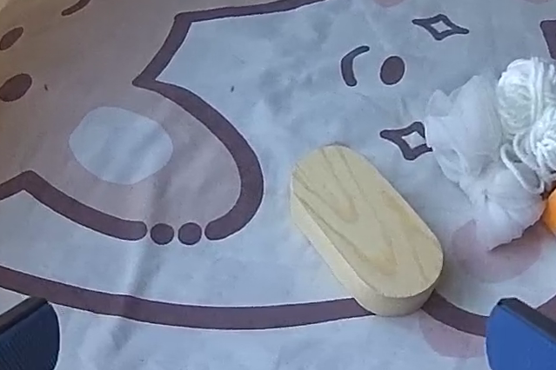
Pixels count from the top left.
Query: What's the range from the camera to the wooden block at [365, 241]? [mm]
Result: Depth: 297 mm.
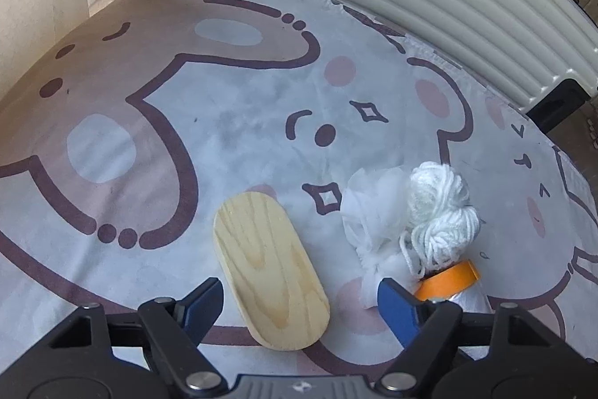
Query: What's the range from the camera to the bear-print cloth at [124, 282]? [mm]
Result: Depth: 168 mm.
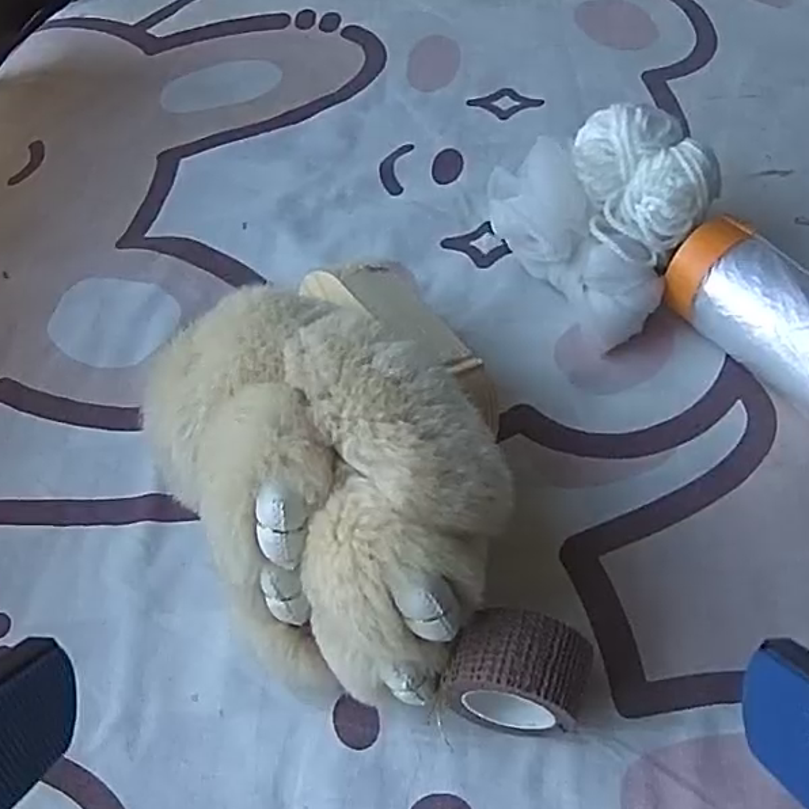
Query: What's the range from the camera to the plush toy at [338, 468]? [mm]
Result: Depth: 288 mm.
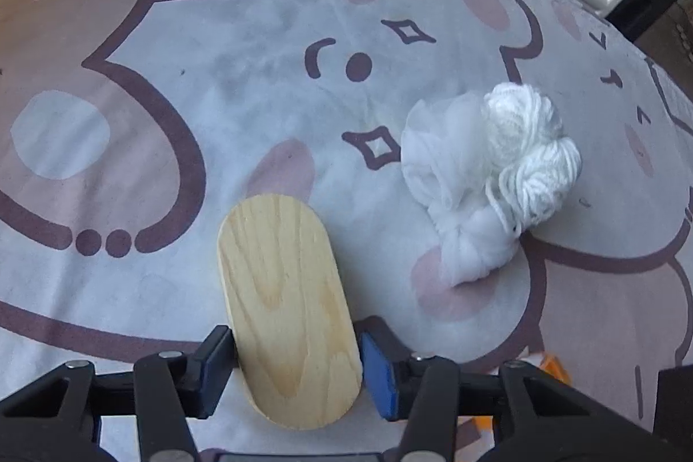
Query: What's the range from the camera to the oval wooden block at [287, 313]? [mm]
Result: Depth: 144 mm.
